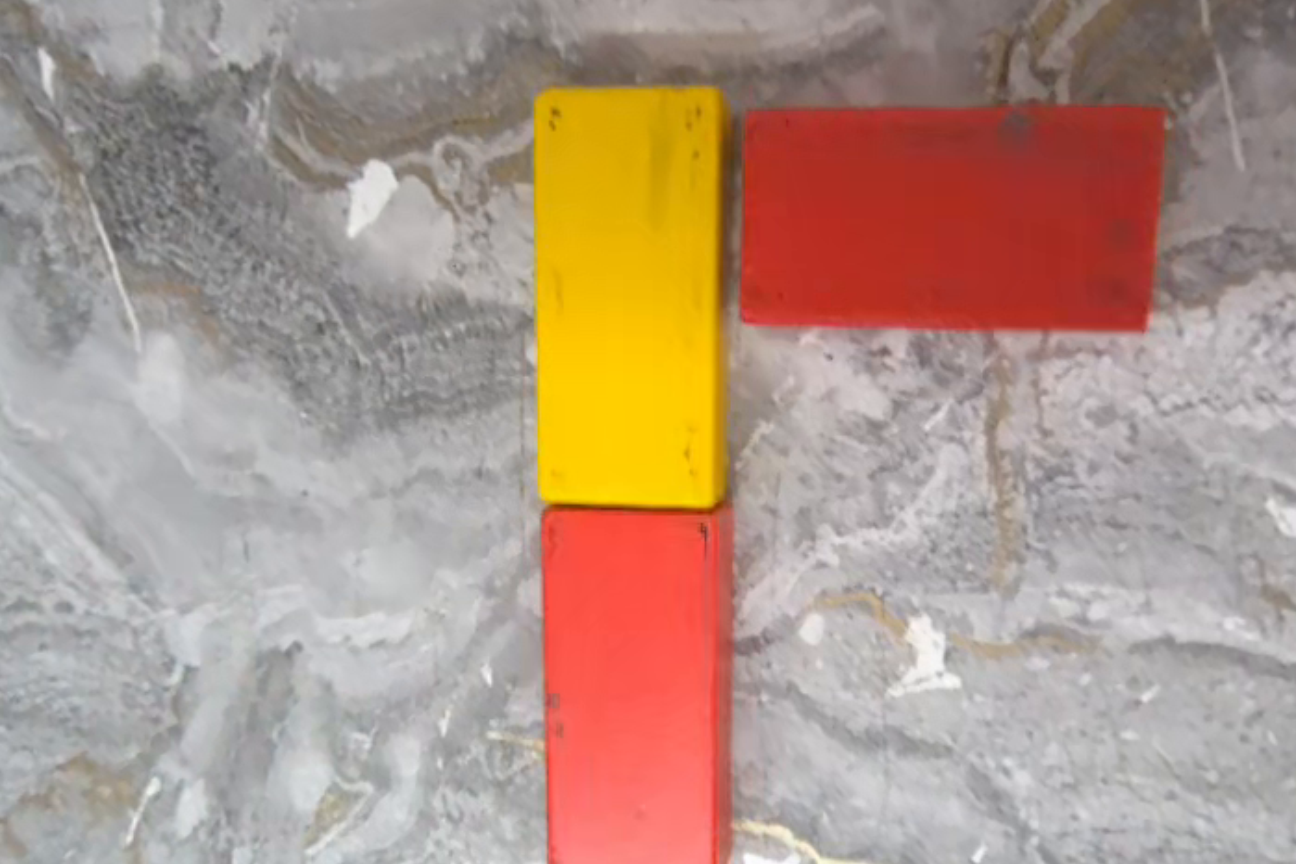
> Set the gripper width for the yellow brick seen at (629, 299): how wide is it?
approx. 2.9 centimetres
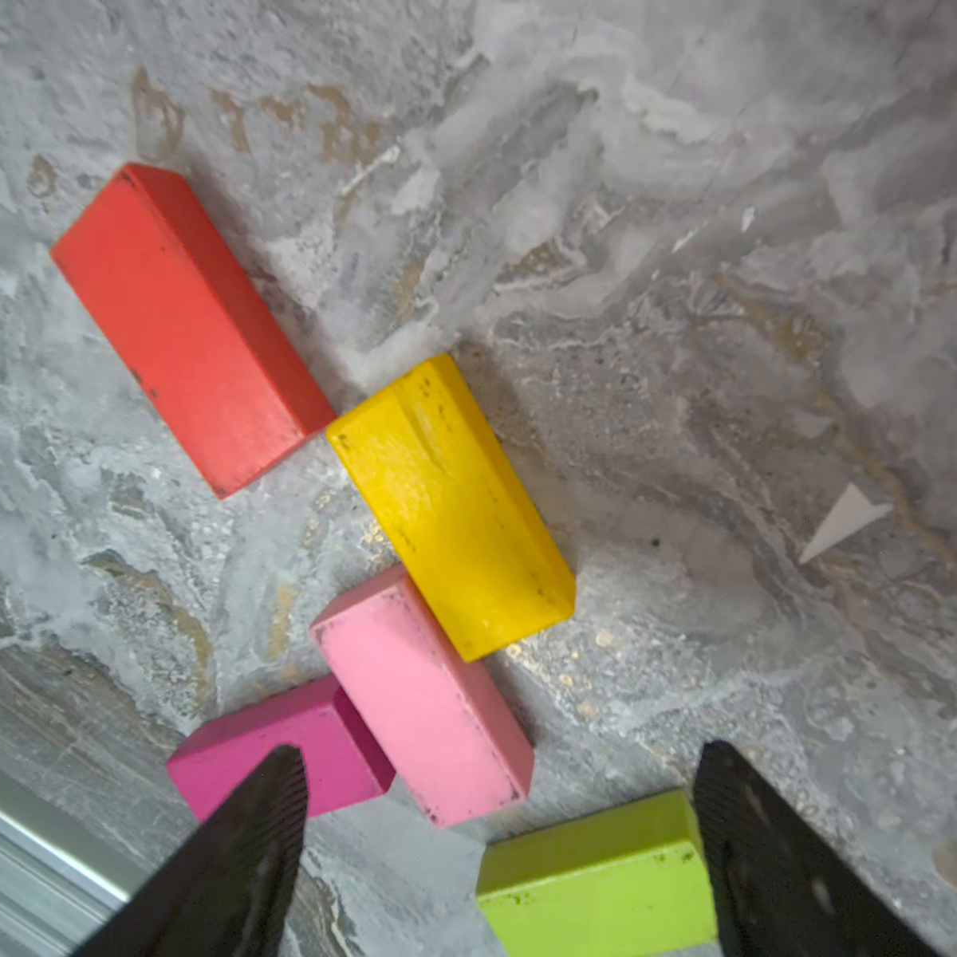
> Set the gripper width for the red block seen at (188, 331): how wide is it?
approx. 3.2 centimetres
